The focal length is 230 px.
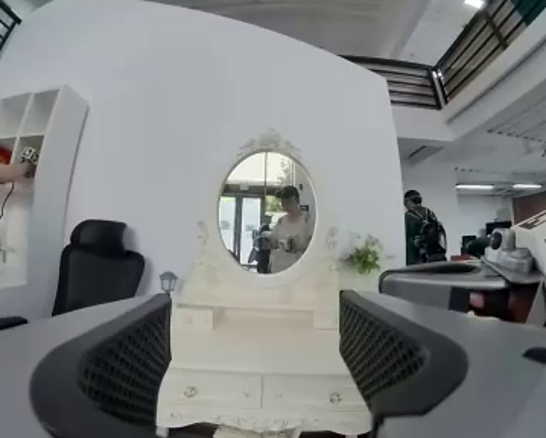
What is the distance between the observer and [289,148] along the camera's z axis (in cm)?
101.6

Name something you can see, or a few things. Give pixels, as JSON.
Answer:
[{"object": "table", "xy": [263, 374]}]

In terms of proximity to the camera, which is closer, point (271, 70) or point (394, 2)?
point (271, 70)

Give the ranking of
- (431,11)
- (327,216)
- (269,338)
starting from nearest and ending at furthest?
1. (269,338)
2. (327,216)
3. (431,11)

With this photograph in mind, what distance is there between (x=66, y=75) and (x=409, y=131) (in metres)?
3.966

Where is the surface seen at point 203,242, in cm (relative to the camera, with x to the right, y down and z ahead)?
(-30.3, 10.8, 98.2)

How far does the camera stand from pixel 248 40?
113.7cm

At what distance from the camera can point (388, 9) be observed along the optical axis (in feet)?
9.301

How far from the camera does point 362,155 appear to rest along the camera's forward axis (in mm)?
1067

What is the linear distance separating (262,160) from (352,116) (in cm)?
52.9

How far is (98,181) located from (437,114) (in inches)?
161.64

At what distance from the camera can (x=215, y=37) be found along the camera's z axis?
1.148 metres

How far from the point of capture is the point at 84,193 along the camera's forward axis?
1092 mm

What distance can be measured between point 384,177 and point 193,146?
0.969 meters

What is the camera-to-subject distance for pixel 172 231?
1.085 meters

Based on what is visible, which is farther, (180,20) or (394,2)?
(394,2)

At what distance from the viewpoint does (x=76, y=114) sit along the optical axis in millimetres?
1050

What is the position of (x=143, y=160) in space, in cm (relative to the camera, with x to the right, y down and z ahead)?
(-70.7, -30.3, 111.1)
